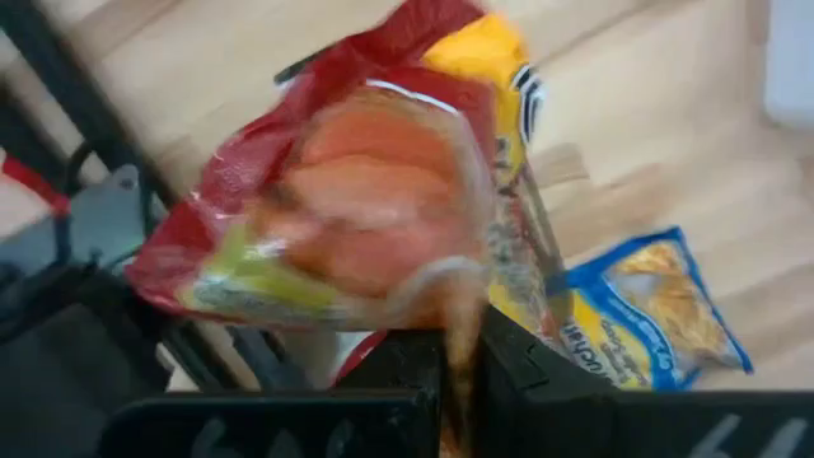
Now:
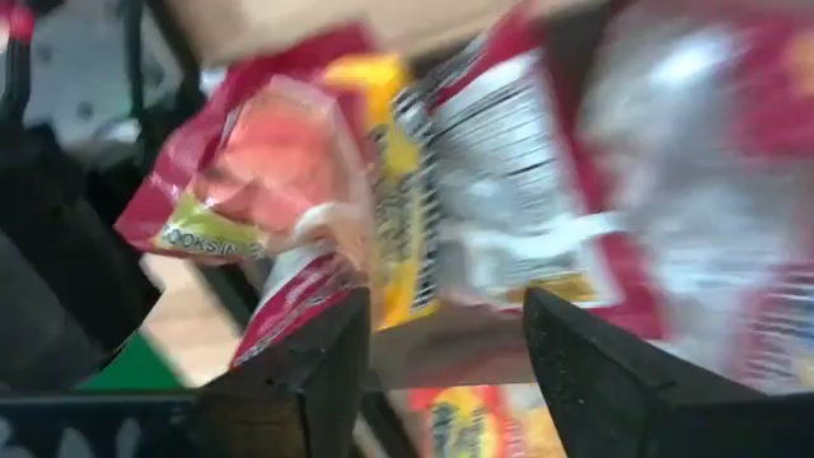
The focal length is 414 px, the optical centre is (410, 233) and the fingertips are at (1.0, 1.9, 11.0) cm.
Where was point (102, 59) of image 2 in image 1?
[114, 217]
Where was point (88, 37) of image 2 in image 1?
[104, 205]
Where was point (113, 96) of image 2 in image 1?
[124, 238]
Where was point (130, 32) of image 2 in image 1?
[141, 197]
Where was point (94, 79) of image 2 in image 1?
[107, 231]
